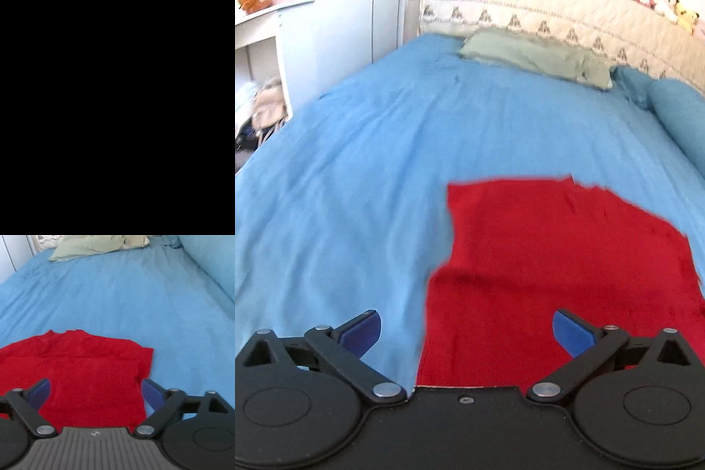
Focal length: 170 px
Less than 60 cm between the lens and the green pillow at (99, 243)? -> nope
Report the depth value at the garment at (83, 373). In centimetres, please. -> The camera sees the garment at (83, 373) at a depth of 31.7 cm.
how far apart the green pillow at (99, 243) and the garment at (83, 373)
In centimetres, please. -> The 3D distance between the green pillow at (99, 243) and the garment at (83, 373) comes to 88.4 cm.
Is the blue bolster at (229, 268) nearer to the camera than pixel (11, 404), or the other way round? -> For pixel (11, 404) versus the blue bolster at (229, 268), closer to the camera is pixel (11, 404).
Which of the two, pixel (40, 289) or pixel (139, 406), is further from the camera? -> Between pixel (40, 289) and pixel (139, 406), the greater distance from the camera belongs to pixel (40, 289).
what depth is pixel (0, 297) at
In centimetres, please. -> The depth of pixel (0, 297) is 66.2 cm.
